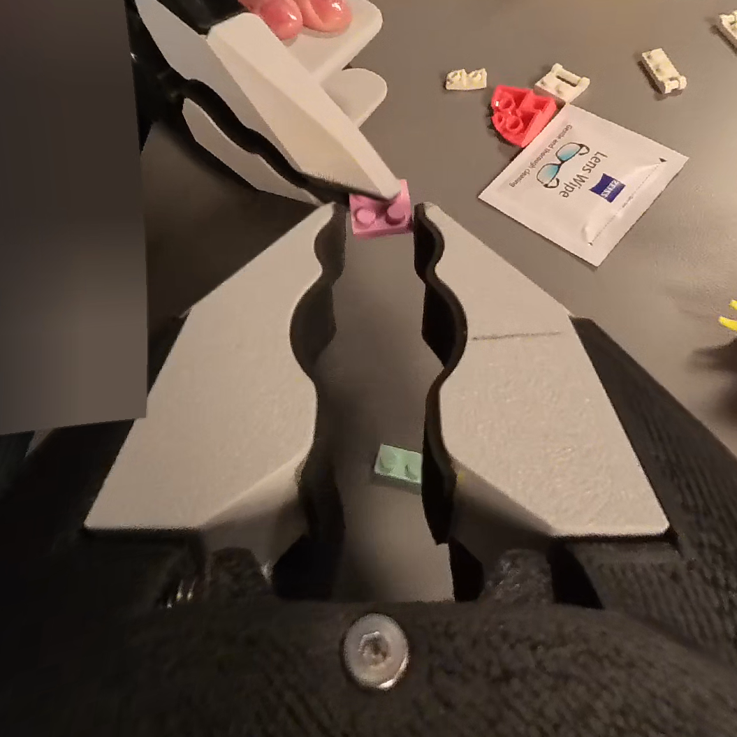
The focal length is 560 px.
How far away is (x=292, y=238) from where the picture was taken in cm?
11.4

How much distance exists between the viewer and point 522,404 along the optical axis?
8.1 cm

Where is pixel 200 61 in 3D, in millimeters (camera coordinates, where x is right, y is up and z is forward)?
(-48, 88, 146)

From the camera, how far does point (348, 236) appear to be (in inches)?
8.18

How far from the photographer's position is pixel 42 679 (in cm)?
5.5

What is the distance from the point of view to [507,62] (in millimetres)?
221

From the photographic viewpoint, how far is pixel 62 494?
2.88 inches

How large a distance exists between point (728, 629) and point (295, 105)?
13.2 centimetres

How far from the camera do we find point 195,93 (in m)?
0.18

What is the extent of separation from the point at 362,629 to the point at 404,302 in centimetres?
14.4

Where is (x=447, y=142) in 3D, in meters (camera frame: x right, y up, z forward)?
(0.032, 0.093, 0.213)

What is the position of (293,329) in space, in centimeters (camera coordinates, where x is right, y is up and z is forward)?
(-1.3, 0.8, 9.5)

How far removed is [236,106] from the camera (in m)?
0.15

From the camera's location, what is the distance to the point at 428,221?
120mm
